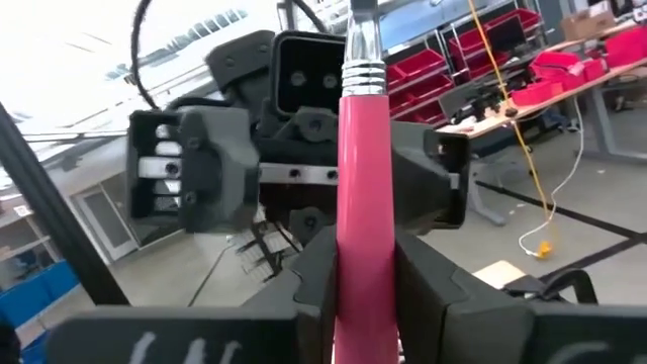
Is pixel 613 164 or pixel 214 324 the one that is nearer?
pixel 214 324

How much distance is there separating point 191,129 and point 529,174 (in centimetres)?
371.0

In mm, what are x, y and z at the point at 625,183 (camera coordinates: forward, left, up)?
(2415, -2236, 4)

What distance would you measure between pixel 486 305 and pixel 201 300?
406.5 centimetres

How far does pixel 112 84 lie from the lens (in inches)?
171.41

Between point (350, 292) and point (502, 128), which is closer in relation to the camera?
point (350, 292)

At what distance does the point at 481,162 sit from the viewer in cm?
317.9

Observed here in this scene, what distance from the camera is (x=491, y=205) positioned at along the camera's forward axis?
2992 mm

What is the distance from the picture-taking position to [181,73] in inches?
175.29

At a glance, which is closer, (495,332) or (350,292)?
(495,332)

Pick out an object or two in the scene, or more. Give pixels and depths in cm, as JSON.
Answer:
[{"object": "close pink fork handle", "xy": [361, 202], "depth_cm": 9.0}]

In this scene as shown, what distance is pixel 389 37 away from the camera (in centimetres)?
486.8

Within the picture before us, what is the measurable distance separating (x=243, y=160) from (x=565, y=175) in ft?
11.59

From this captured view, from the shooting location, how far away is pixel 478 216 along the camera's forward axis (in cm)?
290.2

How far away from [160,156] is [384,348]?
13.2 centimetres

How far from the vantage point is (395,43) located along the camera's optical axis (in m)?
4.85

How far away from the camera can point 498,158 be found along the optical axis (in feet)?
10.42

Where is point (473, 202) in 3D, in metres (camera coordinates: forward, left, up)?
(2.956, -1.348, -0.169)
